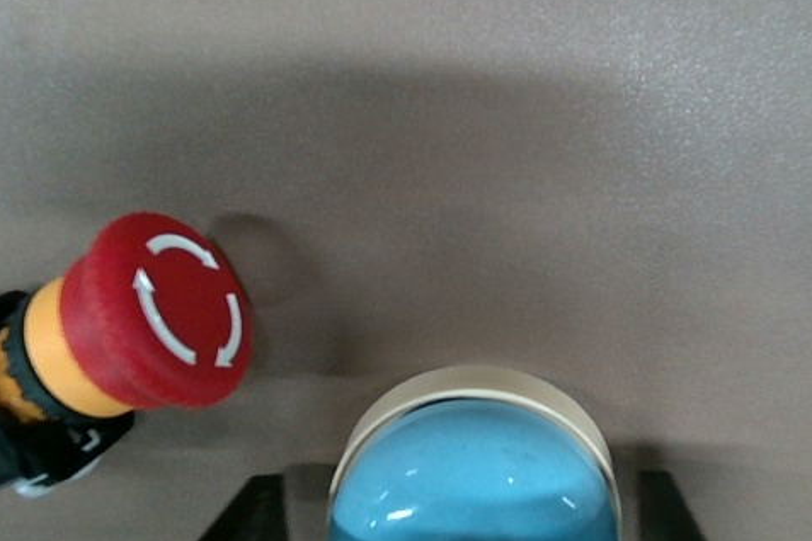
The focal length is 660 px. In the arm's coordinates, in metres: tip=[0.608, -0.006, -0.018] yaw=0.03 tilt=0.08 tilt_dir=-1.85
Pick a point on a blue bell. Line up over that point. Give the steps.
Blue bell: pixel (477, 519)
Spot straight below the gripper: (461, 490)
Offset right in the image: about 0.007 m
Offset up in the image: about 0.020 m (measured in the arm's xy plane; from this camera angle, the point appears below the landing spot)
Image right, in the arm's axes = (cos(yaw), sin(yaw)) = (cos(0.03), sin(0.03)) = (1.000, 0.030)
Image up, in the arm's axes = (-sin(yaw), cos(yaw)) = (-0.030, 1.000)
Move = offset right * image right + offset up * image up = 0.007 * (1.000, 0.030) + 0.020 * (-0.030, 1.000) = (0.006, 0.020) m
New position = tip + move = (0.608, -0.006) + (0.006, 0.020) = (0.614, 0.014) m
Distance to move = sqrt(0.006^2 + 0.020^2) = 0.021 m
Lined up already (within 0.02 m)? 0.021 >= 0.02, so no
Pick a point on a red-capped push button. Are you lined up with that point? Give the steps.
Red-capped push button: pixel (152, 315)
Spot straight below the gripper: (461, 490)
Offset right in the image: about -0.049 m
Offset up in the image: about 0.058 m
Image right, in the arm's axes = (cos(yaw), sin(yaw)) = (cos(0.03), sin(0.03)) = (1.000, 0.030)
Image up, in the arm's axes = (-sin(yaw), cos(yaw)) = (-0.030, 1.000)
Move = offset right * image right + offset up * image up = -0.049 * (1.000, 0.030) + 0.058 * (-0.030, 1.000) = (-0.051, 0.057) m
New position = tip + move = (0.608, -0.006) + (-0.051, 0.057) = (0.557, 0.051) m
Distance to move = sqrt((-0.051)^2 + 0.057^2) = 0.076 m
Lined up (within 0.02 m)? 0.076 >= 0.02, so no
